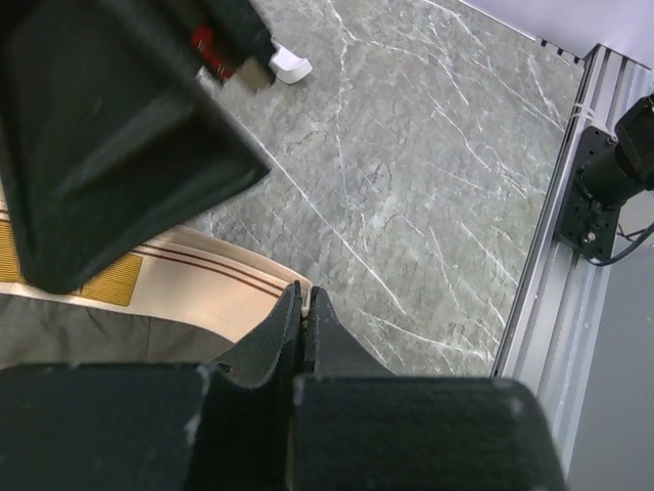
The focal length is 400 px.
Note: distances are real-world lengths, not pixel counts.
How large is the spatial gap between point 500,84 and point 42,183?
607 mm

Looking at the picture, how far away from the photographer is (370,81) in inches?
20.62

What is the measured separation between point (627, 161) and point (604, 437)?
29.5cm

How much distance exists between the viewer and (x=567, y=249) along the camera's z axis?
1.569 ft

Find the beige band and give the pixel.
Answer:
(153,268)

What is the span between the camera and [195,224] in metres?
0.407

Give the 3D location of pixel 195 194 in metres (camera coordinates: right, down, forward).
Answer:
(-0.034, -0.014, 0.106)

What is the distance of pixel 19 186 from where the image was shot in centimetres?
9.6

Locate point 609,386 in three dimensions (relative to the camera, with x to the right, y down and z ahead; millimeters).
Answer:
(303, 147, 422)

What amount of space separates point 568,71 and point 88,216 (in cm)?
71.2

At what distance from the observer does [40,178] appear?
0.097 metres

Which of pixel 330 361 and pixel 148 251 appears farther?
pixel 148 251

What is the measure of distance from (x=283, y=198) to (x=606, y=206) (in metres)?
0.397

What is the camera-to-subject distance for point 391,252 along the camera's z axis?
435mm

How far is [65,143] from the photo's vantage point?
0.310ft

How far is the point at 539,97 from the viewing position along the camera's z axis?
22.47 inches

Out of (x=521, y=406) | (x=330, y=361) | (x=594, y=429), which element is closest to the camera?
(x=521, y=406)
